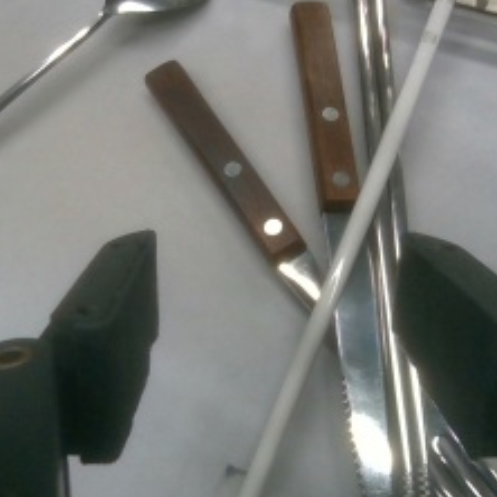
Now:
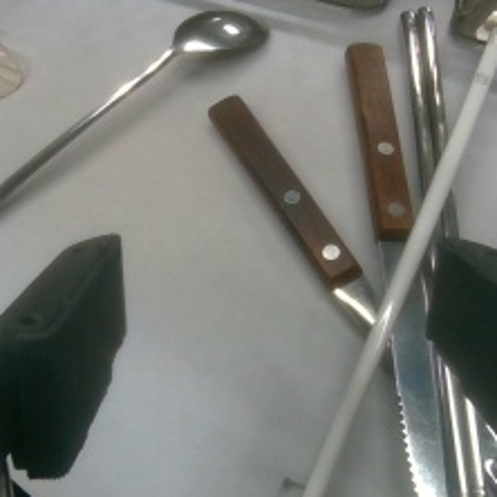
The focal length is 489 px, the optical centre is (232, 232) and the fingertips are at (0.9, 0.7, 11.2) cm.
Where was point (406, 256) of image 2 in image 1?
[350, 227]
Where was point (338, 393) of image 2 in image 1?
[282, 372]
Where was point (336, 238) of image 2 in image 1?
[279, 211]
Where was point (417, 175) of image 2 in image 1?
[363, 143]
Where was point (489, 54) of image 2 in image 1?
[437, 11]
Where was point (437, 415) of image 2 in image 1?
[382, 393]
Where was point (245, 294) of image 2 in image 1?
[185, 274]
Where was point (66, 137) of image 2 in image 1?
out of view
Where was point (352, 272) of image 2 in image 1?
[295, 246]
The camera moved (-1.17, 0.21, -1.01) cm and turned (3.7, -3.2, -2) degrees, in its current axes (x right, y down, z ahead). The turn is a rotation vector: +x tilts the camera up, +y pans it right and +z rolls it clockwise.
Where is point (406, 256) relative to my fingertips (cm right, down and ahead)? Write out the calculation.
Same point in image 1: (350, 227)
Lens distortion: small
Corrected for the turn = (350, 227) rotated by (-3.7, 3.2, 2) degrees = (379, 263)
Parallax in x = 379 − 406 = -27 px
Pixels from centre = 379 − 232 = 147 px
Depth = (focal length × move right − pixels from centre × move ahead) / parallax = (489 × (-1.17) − 147 × (-1.01)) / (-27) = (-572.13 − (-148.47)) / (-27) = -423.66 / (-27) = 15.7 cm
Right of the camera = (x − centre x) × depth / focal length = (406 − 232) × 15.7 / 489 = 5.6 cm
Down from the camera = (y − centre y) × depth / focal length = (256 − 232) × 15.7 / 489 = 0.8 cm
From the fingertips = (right, down, depth) − fingertips = (5.6, 0.8, 15.7) − (0.9, 0.7, 11.2) = (4.7, 0.1, 4.5) cm
Between the fingers? no
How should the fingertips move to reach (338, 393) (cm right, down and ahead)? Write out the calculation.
Same point in image 1: (282, 372)
Lens distortion: small
Corrected for the turn = (282, 372) rotated by (-3.7, 3.2, 2) degrees = (306, 410)
Parallax in x = 306 − 338 = -32 px
Pixels from centre = 306 − 232 = 74 px
Depth = (focal length × move right − pixels from centre × move ahead) / parallax = (489 × (-1.17) − 74 × (-1.01)) / (-32) = (-572.13 − (-74.74)) / (-32) = -497.39 / (-32) = 15.5 cm
Right of the camera = (x − centre x) × depth / focal length = (338 − 232) × 15.5 / 489 = 3.4 cm
Down from the camera = (y − centre y) × depth / focal length = (393 − 232) × 15.5 / 489 = 5.1 cm
From the fingertips = (right, down, depth) − fingertips = (3.4, 5.1, 15.5) − (0.9, 0.7, 11.2) = (2.5, 4.4, 4.3) cm
Between the fingers? no
